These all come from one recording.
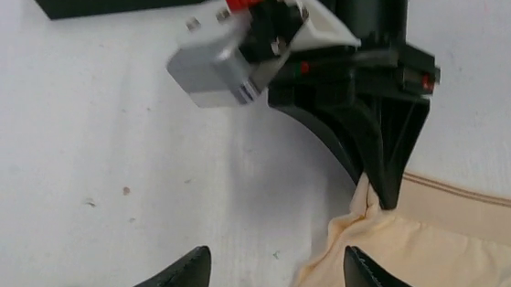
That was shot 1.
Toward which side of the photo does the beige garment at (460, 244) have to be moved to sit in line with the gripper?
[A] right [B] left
[B] left
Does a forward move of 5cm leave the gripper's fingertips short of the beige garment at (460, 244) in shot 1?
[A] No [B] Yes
[B] Yes
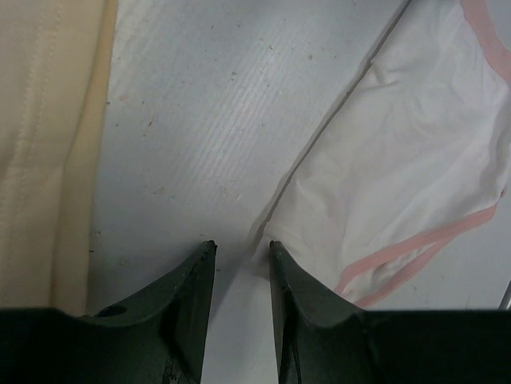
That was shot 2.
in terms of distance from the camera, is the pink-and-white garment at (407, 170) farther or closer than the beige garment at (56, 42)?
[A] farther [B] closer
[A] farther
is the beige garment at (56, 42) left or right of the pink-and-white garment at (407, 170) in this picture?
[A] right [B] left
[B] left
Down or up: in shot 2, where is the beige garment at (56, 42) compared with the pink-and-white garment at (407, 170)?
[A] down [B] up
[B] up
